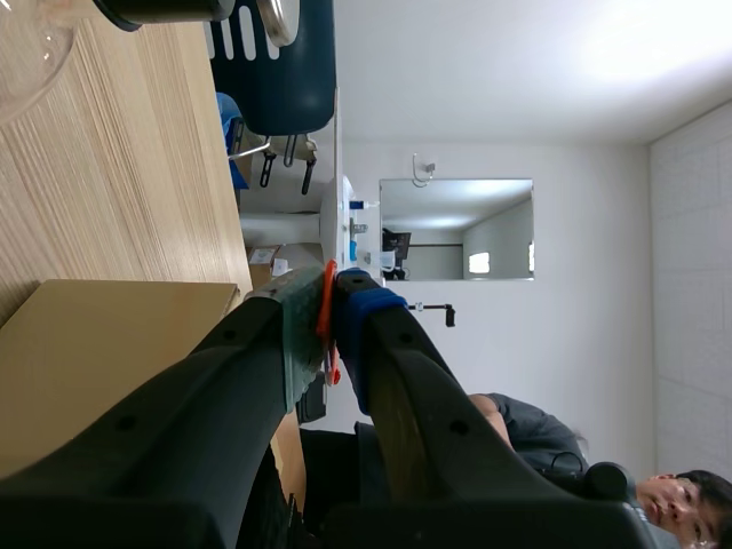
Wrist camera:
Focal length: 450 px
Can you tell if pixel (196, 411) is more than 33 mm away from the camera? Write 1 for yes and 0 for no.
1
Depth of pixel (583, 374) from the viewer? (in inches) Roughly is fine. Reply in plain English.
The camera sees pixel (583, 374) at a depth of 96 in.
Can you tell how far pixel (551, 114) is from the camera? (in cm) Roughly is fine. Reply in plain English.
In camera coordinates, pixel (551, 114) has a depth of 212 cm.
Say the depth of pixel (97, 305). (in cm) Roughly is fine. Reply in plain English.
Seen from the camera, pixel (97, 305) lies at a depth of 21 cm.
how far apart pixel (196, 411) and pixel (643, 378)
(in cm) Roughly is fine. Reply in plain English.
The straight-line distance between pixel (196, 411) and pixel (643, 378) is 288 cm.
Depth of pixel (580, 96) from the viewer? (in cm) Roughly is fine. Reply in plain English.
Along the camera's viewing axis, pixel (580, 96) is 195 cm out.
